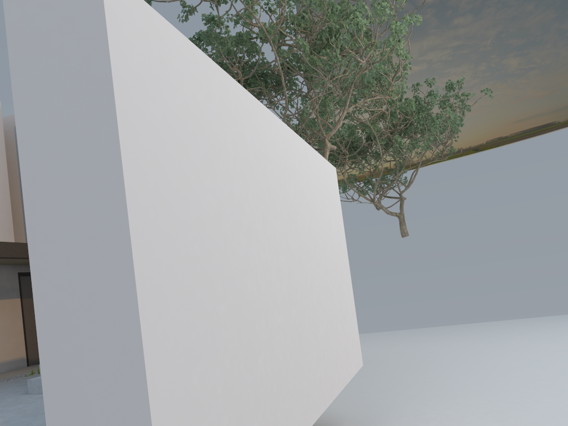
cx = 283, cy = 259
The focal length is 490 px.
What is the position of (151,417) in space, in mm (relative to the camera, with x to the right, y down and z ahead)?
(-483, 577, 1781)

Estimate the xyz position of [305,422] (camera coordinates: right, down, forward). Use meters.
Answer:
(0.15, 1.15, 3.45)

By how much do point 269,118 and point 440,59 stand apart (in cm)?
1682

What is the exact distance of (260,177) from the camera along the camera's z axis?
328 centimetres

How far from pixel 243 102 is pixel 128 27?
1.22m

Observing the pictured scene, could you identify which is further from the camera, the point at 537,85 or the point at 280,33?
the point at 537,85

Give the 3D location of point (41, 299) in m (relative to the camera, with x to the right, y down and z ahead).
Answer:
(-0.97, 0.16, 1.95)

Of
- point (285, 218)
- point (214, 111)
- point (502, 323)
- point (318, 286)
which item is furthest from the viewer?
point (502, 323)

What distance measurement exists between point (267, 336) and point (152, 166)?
1.35 meters

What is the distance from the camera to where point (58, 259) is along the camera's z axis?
192cm

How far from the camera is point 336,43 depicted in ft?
24.0

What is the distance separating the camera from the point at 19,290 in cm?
1054

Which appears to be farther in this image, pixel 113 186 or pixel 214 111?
pixel 214 111

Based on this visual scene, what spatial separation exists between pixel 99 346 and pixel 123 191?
0.59 meters

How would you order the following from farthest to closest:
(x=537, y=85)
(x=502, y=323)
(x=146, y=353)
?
(x=537, y=85) → (x=502, y=323) → (x=146, y=353)

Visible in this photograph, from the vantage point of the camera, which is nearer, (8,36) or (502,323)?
(8,36)

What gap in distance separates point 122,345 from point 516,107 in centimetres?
1777

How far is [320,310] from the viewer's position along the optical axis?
4265mm

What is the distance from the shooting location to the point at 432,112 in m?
13.8

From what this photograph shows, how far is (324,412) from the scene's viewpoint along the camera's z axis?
6.29 m

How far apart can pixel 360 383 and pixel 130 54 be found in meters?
6.69

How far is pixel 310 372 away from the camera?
3.71m

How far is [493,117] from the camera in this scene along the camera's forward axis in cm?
1700
